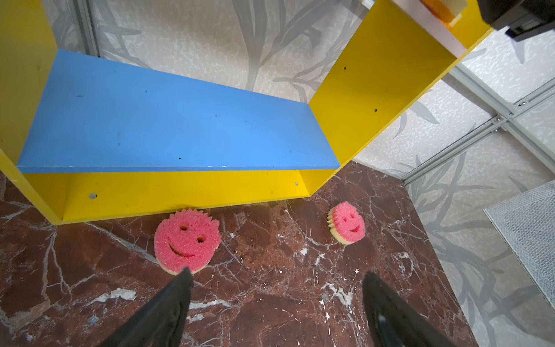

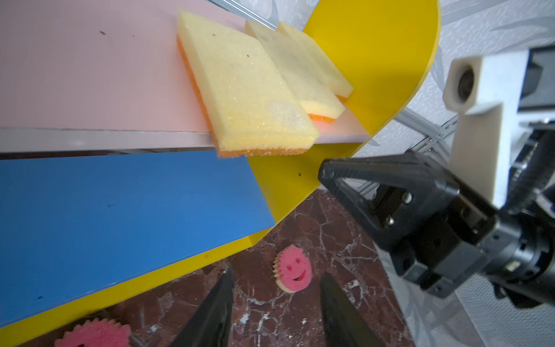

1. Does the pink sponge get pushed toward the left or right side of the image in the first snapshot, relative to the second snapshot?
left
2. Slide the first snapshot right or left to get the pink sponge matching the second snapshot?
right
